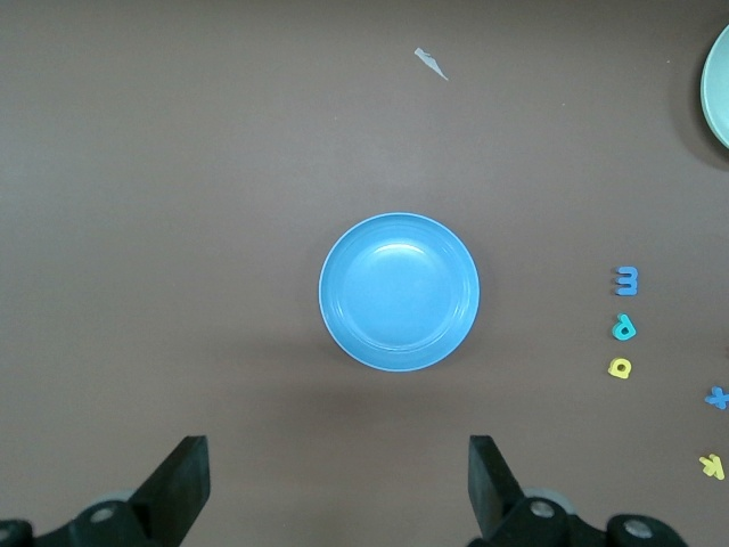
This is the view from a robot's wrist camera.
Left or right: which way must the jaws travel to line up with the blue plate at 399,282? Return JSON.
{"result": "right"}
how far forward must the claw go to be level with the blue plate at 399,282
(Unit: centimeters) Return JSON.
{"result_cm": 40.0}
